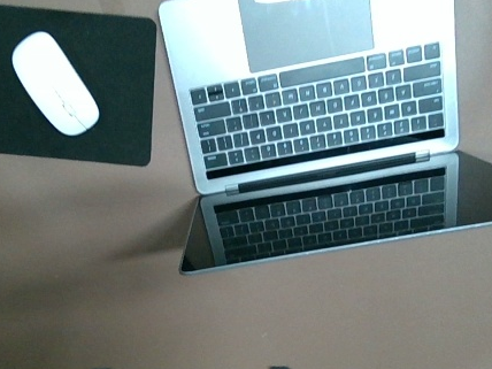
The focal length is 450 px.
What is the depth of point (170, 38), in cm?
47.6
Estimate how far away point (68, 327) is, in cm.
58.7
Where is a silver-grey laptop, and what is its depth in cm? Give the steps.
Location: (313, 75)
Endpoints: (178, 105), (454, 46)
Size in the image = √((454 - 178)² + (105 - 46)²) = 282 px
Actual size ≈ 30.3 cm
Depth = focal length · actual size / size in the image = 450 · 30.3 / 282 = 48.4 cm
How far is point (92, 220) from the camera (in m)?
0.544
